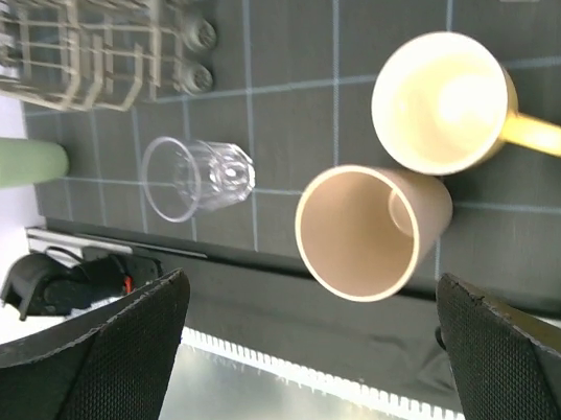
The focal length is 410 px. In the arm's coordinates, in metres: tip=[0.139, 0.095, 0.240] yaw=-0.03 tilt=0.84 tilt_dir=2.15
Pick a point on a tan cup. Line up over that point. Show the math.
Tan cup: at (366, 231)
Spot straight below the gripper: (417, 222)
Offset right in the picture ≈ -0.065 m
Offset up in the picture ≈ -0.027 m
Picture right, in the arm's axes = (cos(yaw), sin(yaw)) = (cos(-0.03), sin(-0.03)) = (1.000, -0.030)
Picture up, in the arm's axes = (-sin(yaw), cos(yaw)) = (0.030, 1.000)
Move = offset right × picture right + offset up × picture up = -0.065 × (1.000, -0.030) + (-0.027) × (0.030, 1.000) = (-0.066, -0.025) m
New position = tip + move = (0.139, 0.095) + (-0.066, -0.025) = (0.073, 0.070) m
Length of the move = √((-0.066)² + (-0.025)²) = 0.071 m
Lined up to begin with (within 0.02 m)? 0.071 ≥ 0.02, so no
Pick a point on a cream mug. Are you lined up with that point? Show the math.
Cream mug: at (444, 100)
Spot straight below the gripper: (417, 222)
Offset right in the picture ≈ -0.022 m (measured in the arm's xy plane; from this camera angle, the point appears right of the landing spot)
Offset up in the picture ≈ 0.077 m
Picture right, in the arm's axes = (cos(yaw), sin(yaw)) = (cos(-0.03), sin(-0.03)) = (1.000, -0.030)
Picture up, in the arm's axes = (-sin(yaw), cos(yaw)) = (0.030, 1.000)
Move = offset right × picture right + offset up × picture up = -0.022 × (1.000, -0.030) + 0.077 × (0.030, 1.000) = (-0.020, 0.078) m
New position = tip + move = (0.139, 0.095) + (-0.020, 0.078) = (0.119, 0.173) m
Length of the move = √((-0.020)² + 0.078²) = 0.081 m
Lined up (within 0.02 m)? 0.081 ≥ 0.02, so no
